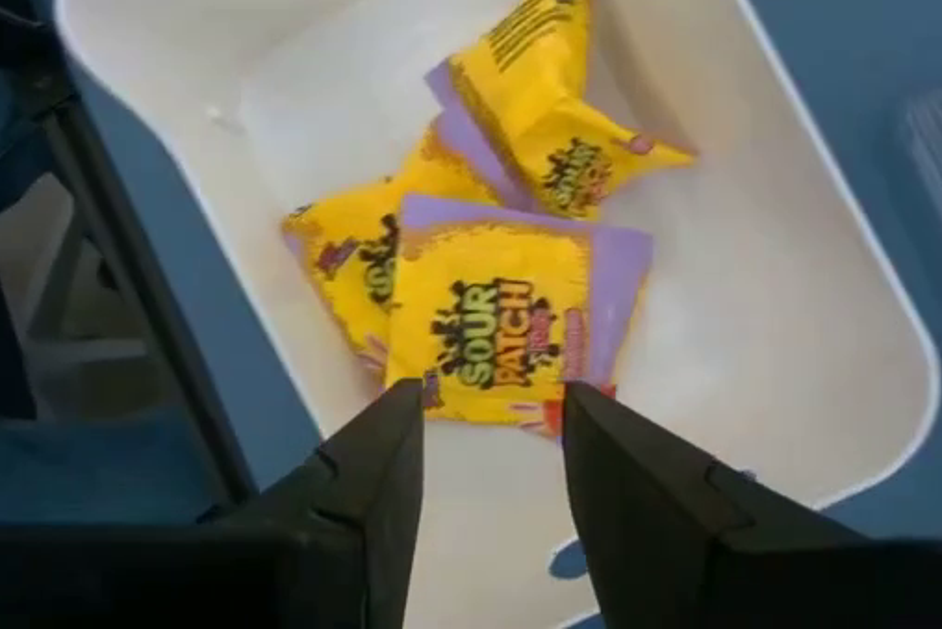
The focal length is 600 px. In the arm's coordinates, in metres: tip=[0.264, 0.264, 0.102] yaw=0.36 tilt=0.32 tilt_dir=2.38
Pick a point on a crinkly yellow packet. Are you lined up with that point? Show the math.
Crinkly yellow packet: at (509, 84)
Where the gripper would land: (514, 337)
Offset right in the image ≈ -0.002 m
Offset up in the image ≈ 0.074 m
Image right, in the arm's axes = (cos(yaw), sin(yaw)) = (cos(0.36), sin(0.36)) = (0.936, 0.352)
Image up, in the arm's axes = (-sin(yaw), cos(yaw)) = (-0.352, 0.936)
Move = offset right · image right + offset up · image up = -0.002 · (0.936, 0.352) + 0.074 · (-0.352, 0.936) = (-0.028, 0.069) m
Target = tip + move = (0.264, 0.264) + (-0.028, 0.069) = (0.236, 0.333) m
Distance to move = √((-0.028)² + 0.069²) = 0.074 m
Lined up (within 0.02 m)? 0.074 ≥ 0.02, so no
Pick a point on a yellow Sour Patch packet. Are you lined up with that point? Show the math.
Yellow Sour Patch packet: at (340, 232)
Where the gripper would land: (514, 337)
Offset right in the image ≈ -0.058 m
Offset up in the image ≈ 0.034 m
Image right, in the arm's axes = (cos(yaw), sin(yaw)) = (cos(0.36), sin(0.36)) = (0.936, 0.352)
Image up, in the arm's axes = (-sin(yaw), cos(yaw)) = (-0.352, 0.936)
Move = offset right · image right + offset up · image up = -0.058 · (0.936, 0.352) + 0.034 · (-0.352, 0.936) = (-0.066, 0.011) m
Target = tip + move = (0.264, 0.264) + (-0.066, 0.011) = (0.198, 0.275) m
Distance to move = √((-0.066)² + 0.011²) = 0.067 m
Lined up (within 0.02 m)? 0.067 ≥ 0.02, so no
